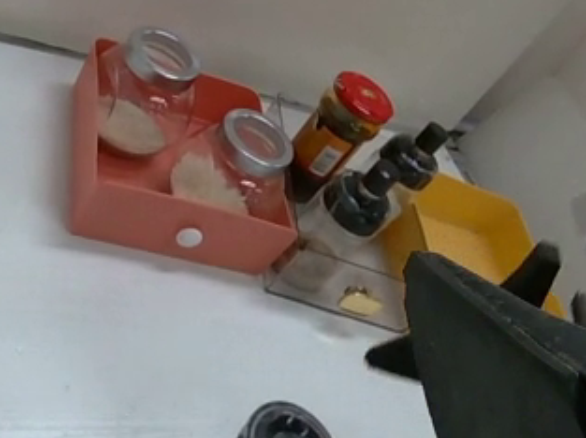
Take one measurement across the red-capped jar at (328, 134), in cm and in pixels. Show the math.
True span ≈ 5.3 cm
Endpoints: (309, 118), (350, 154)
Span in the image = sqrt((350 - 309)^2 + (154 - 118)^2) = 55 px
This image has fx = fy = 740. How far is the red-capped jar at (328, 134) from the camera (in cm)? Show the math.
Distance from the camera = focal length * true span / span in the image = 740 * 5.3 / 55 = 71.3 cm
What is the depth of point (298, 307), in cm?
66.3
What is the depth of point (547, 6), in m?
0.925
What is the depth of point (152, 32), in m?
0.637
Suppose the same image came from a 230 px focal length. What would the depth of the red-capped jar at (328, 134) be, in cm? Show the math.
Distance from the camera = focal length * true span / span in the image = 230 * 5.3 / 55 = 22.2 cm
